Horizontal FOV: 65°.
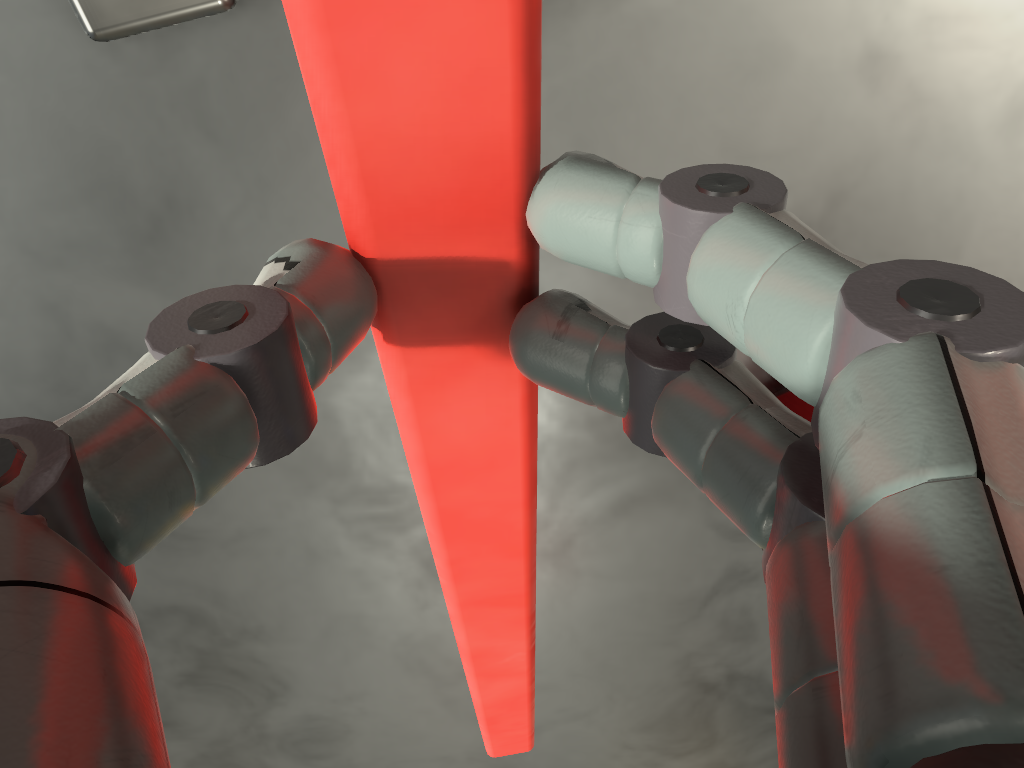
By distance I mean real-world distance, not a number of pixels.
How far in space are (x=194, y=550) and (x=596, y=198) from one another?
0.357 m

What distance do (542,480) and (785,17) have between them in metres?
0.220

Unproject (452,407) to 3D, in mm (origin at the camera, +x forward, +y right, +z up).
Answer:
(156, -12, -5)

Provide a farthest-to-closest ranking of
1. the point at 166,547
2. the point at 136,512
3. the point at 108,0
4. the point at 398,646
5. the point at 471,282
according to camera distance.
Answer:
the point at 398,646
the point at 166,547
the point at 108,0
the point at 471,282
the point at 136,512

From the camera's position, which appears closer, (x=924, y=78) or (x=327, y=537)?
(x=924, y=78)

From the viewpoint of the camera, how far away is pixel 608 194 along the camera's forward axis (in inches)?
4.21

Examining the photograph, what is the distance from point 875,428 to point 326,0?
0.230 feet

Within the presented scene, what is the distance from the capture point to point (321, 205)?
0.296 m

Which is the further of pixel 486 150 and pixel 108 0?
pixel 108 0

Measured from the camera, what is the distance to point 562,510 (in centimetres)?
39.7

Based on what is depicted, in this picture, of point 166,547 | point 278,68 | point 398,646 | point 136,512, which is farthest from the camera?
point 398,646

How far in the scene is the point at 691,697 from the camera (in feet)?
1.646

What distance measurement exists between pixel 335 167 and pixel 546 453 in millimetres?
278

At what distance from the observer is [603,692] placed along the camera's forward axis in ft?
1.620

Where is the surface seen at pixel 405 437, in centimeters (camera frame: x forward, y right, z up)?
(16.6, -2.2, -1.1)

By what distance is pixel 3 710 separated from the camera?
57 mm

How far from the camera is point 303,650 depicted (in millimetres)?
454

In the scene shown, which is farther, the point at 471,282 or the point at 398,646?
the point at 398,646

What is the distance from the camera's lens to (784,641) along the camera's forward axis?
0.079m

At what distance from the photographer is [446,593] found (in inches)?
9.63

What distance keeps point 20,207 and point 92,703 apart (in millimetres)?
287

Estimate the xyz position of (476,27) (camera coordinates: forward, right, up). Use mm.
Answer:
(91, -4, 41)
